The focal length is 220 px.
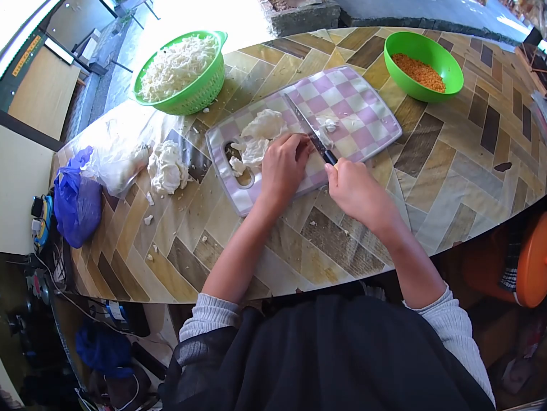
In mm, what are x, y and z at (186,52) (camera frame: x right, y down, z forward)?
(-174, -301, 337)

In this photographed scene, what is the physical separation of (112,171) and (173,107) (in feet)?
0.769

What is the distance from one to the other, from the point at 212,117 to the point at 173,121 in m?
0.113

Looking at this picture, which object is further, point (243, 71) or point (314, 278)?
point (243, 71)

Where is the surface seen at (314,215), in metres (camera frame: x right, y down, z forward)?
(0.071, 0.018, 0.377)

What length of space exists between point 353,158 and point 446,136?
9.41 inches

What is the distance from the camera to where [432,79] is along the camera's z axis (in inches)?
13.50

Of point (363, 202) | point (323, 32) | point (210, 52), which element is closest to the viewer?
point (363, 202)

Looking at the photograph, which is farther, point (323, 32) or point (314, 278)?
point (323, 32)

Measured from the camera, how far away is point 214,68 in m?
0.357

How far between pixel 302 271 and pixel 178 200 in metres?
0.283

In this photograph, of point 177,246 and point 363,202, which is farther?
point 177,246

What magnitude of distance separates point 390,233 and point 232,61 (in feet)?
1.743

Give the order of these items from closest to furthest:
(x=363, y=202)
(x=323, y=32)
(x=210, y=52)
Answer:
(x=363, y=202) < (x=210, y=52) < (x=323, y=32)

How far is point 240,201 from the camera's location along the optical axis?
39.1 cm

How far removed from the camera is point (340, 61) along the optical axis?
423 millimetres

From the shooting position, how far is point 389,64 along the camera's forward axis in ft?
1.079

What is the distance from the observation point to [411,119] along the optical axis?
373mm

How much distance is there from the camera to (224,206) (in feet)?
1.349

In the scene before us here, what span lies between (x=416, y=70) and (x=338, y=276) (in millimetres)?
475

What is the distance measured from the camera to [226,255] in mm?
336

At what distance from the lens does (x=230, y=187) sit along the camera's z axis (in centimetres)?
40.0

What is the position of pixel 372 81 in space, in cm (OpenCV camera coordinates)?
(22.0, -27.2, 39.8)
